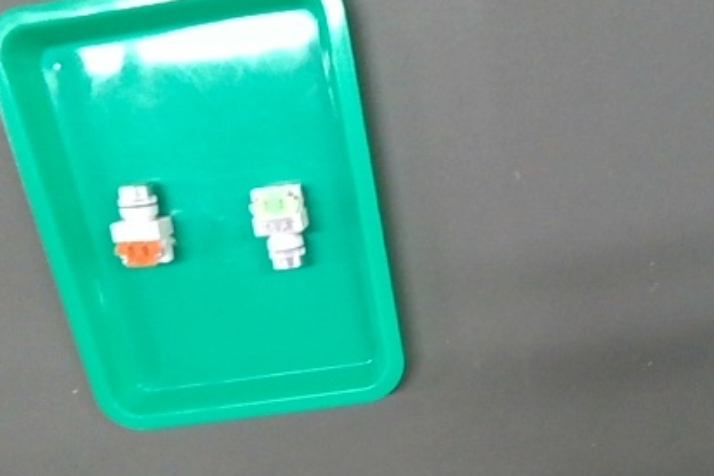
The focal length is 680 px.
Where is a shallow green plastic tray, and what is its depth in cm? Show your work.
Location: (207, 89)
Edge pixels: (39, 230), (373, 174)
Apparent size = sqrt((373 - 39)^2 + (230 - 174)^2) = 339 px
Actual size: about 26.2 cm
Distance = focal length * actual size / apparent size = 680 * 26.2 / 339 = 52.6 cm
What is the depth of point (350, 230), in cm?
54.1
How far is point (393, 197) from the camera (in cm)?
53.4
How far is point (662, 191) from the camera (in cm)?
52.8
